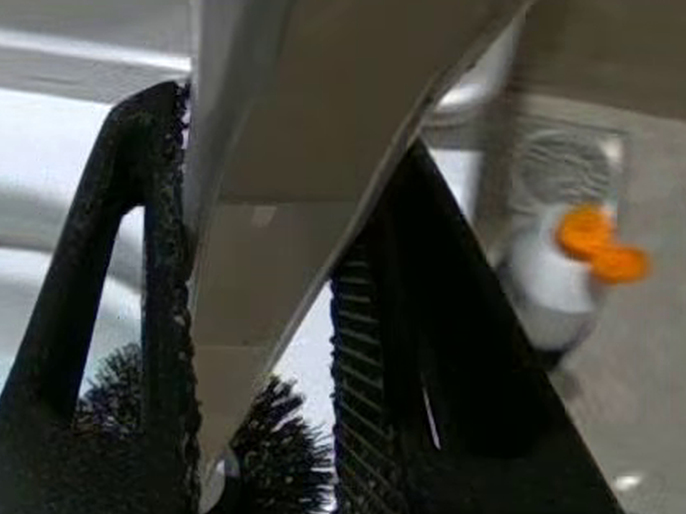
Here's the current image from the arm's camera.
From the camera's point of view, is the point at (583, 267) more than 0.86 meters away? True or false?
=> false
